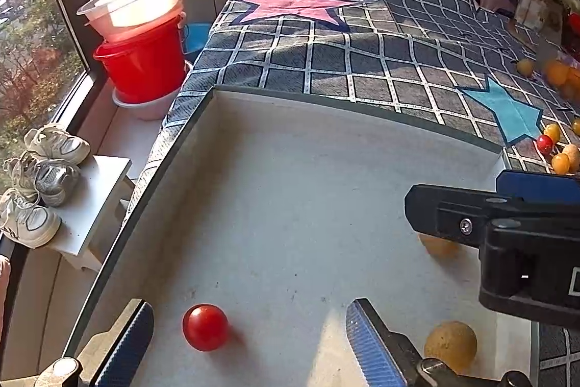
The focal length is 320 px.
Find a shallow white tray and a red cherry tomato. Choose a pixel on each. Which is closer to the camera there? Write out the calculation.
Shallow white tray: pixel (297, 177), depth ≈ 19.4 cm
Red cherry tomato: pixel (205, 328), depth ≈ 13.0 cm
Depths: 13.0 < 19.4
Answer: red cherry tomato
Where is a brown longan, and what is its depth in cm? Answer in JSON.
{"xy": [450, 345], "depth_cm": 10.9}
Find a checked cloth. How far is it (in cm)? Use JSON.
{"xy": [348, 44], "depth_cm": 28.0}
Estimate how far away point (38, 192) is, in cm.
63.4
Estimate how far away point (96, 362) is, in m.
0.07
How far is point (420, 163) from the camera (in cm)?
19.0
